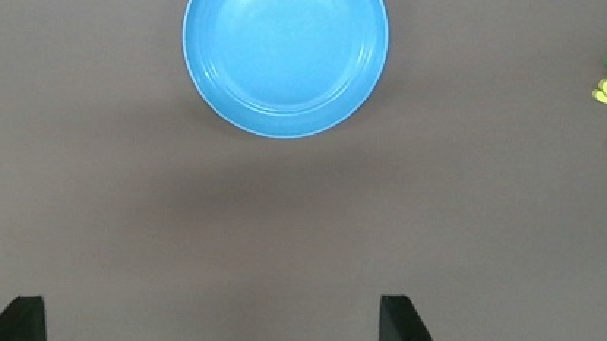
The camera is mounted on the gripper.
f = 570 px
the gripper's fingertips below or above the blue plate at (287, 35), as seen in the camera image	Below.
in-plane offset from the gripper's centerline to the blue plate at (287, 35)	46 mm right, 85 mm up.
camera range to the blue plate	563 mm.
